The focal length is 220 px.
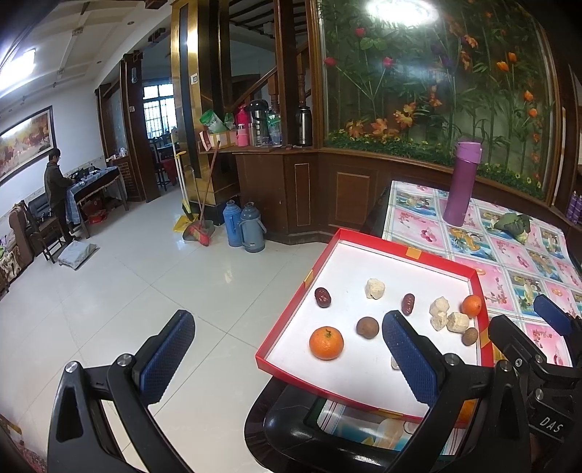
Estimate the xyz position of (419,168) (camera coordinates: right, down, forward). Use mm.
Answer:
(773, -458, 1106)

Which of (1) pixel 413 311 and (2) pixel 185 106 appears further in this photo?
(2) pixel 185 106

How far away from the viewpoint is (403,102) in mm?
1002

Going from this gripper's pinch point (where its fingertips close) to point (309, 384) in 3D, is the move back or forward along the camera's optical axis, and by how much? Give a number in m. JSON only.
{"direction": "forward", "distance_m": 0.033}

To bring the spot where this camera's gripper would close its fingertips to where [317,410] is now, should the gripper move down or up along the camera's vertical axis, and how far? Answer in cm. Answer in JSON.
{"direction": "down", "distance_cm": 11.4}

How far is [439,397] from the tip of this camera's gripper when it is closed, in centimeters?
9.8

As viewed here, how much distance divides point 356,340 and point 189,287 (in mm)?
1384

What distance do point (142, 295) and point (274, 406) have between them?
60.39 inches

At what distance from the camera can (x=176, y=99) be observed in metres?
1.552

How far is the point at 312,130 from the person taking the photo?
1345 mm

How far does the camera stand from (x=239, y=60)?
11.823 ft

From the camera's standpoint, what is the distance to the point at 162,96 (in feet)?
12.299

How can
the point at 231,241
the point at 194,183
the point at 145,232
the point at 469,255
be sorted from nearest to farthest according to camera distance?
1. the point at 469,255
2. the point at 231,241
3. the point at 194,183
4. the point at 145,232

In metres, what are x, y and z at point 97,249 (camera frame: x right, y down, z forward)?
(-2.133, 0.040, 1.831)

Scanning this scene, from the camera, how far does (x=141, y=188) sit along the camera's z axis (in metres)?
2.809

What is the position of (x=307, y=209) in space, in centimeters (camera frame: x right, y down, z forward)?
(13.8, -26.4, 159.6)

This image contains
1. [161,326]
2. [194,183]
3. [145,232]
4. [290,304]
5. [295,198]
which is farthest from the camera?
[145,232]

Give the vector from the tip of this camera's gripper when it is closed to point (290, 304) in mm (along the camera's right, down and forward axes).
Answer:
(2, 27, 104)

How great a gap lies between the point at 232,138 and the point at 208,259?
0.973 metres

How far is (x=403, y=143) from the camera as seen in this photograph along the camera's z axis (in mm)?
1152

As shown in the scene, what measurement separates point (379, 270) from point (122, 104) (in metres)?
3.726

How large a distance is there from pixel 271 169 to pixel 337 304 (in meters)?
1.321

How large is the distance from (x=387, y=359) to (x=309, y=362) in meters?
0.082

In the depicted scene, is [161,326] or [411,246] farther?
[161,326]

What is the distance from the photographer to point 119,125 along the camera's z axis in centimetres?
262.9

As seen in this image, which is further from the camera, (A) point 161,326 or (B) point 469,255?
(A) point 161,326

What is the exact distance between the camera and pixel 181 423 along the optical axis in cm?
65.4
